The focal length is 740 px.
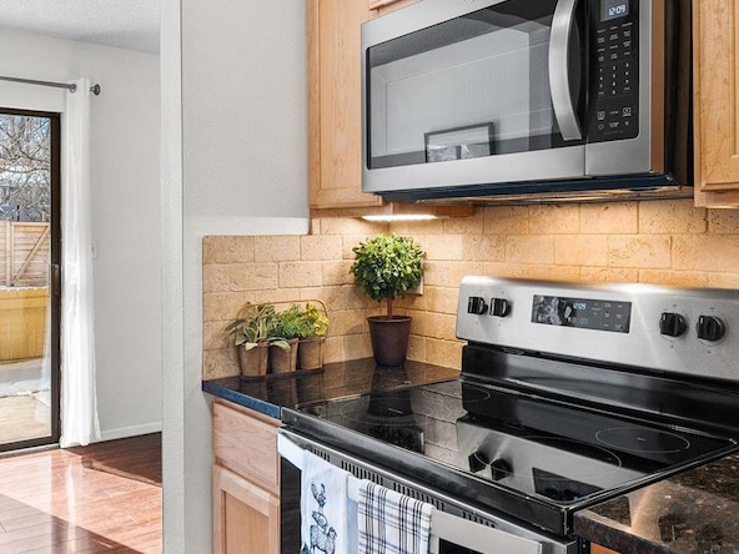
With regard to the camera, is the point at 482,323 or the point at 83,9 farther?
the point at 83,9

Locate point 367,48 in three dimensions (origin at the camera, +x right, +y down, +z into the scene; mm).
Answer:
(-6, -597, 1909)

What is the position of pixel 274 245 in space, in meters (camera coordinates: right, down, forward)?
(-0.28, -0.09, 2.16)

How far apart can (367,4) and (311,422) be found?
1.11m

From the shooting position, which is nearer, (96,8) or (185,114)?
(185,114)

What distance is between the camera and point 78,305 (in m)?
4.65

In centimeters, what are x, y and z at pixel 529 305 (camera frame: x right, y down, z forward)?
(40, 7, 189)

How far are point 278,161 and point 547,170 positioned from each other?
0.95m

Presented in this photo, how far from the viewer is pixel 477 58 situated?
1618 mm

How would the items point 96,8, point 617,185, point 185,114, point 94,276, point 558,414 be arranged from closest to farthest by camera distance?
point 617,185
point 558,414
point 185,114
point 96,8
point 94,276

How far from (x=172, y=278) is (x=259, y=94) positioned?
59cm

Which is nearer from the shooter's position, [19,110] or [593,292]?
[593,292]

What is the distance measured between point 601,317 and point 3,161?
158 inches

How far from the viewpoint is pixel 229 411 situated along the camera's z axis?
1.98 m

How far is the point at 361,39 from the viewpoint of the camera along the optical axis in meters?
1.94

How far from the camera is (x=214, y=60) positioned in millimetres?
2045

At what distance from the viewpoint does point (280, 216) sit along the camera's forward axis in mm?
2182

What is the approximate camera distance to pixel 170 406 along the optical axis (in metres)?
2.04

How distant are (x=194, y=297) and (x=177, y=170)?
353 millimetres

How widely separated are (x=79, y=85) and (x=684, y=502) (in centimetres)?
448

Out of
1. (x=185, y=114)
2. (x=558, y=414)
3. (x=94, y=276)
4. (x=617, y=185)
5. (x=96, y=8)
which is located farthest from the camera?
(x=94, y=276)

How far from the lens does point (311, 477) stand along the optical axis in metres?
1.59

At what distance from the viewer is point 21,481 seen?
4023mm
